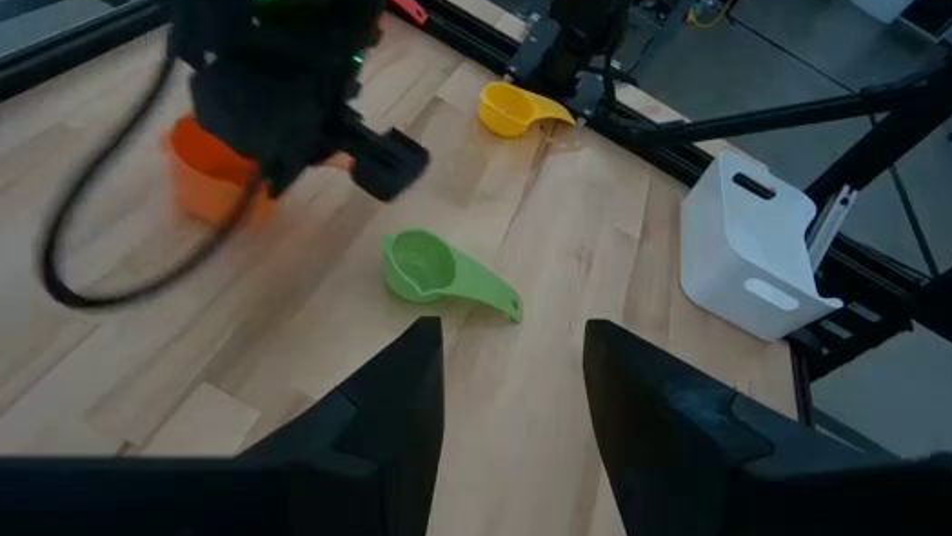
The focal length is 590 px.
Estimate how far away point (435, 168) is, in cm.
58.7
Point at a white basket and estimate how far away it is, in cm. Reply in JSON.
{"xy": [745, 268], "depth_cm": 55.6}
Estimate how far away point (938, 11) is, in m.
4.760
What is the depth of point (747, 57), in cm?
383.2
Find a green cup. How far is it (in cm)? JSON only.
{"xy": [431, 271], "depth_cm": 47.3}
